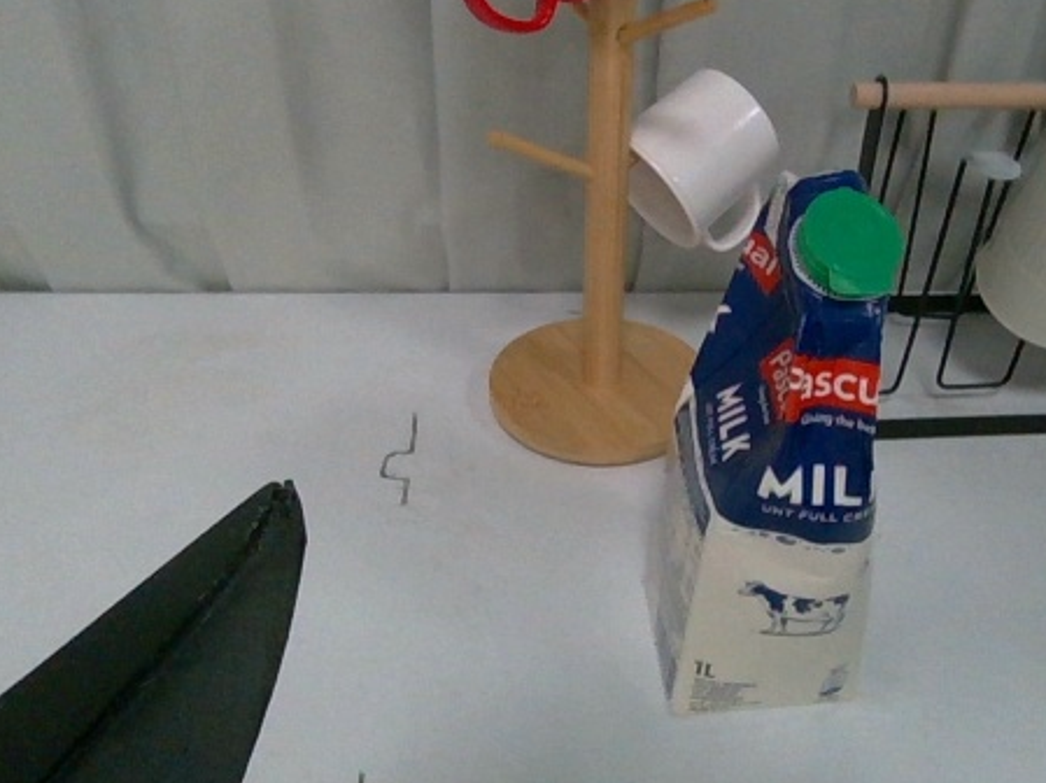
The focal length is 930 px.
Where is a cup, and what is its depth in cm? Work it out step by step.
Location: (704, 143)
Edges: (674, 243), (726, 76)
Size in the image = sqrt((726 - 674)^2 + (243 - 76)^2) = 175 px
Real size ≈ 9.0 cm
Depth = focal length * real size / size in the image = 930 * 9.0 / 175 = 47.8 cm
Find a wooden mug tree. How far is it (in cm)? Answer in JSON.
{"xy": [585, 388], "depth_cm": 52.6}
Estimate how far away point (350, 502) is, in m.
0.466
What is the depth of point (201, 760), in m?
0.079
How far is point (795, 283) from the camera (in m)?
0.275
